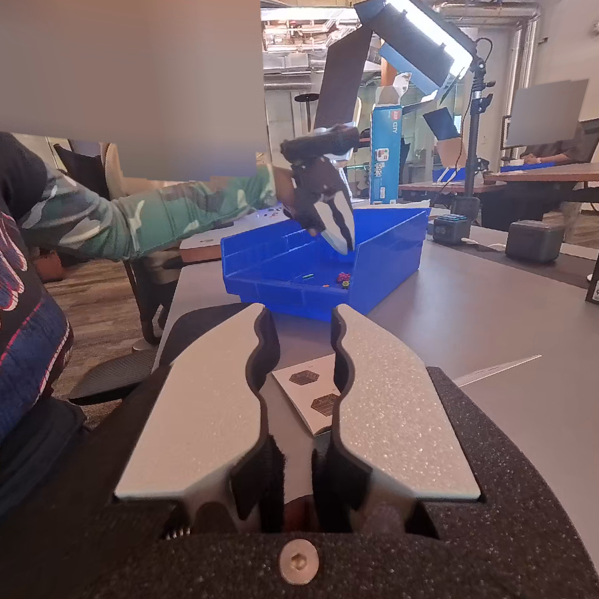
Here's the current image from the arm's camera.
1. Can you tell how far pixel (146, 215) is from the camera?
around 22 inches
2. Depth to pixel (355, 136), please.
around 17 inches
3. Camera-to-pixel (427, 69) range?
around 34 inches
